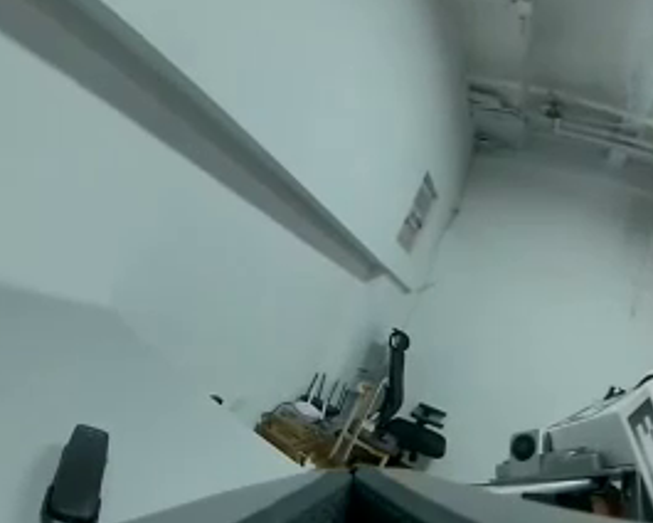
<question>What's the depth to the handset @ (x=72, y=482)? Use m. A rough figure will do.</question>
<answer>0.3 m</answer>
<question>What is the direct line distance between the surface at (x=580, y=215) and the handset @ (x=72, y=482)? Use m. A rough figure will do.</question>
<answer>3.4 m</answer>
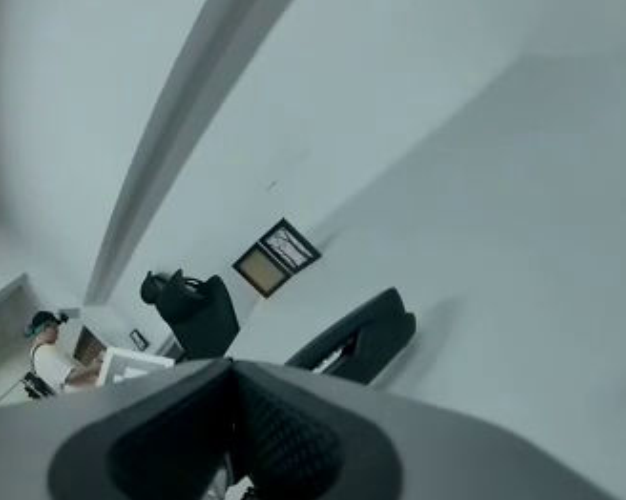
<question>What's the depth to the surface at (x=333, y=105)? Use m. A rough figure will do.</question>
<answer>0.8 m</answer>
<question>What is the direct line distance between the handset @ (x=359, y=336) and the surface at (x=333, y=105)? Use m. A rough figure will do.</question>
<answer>0.8 m</answer>
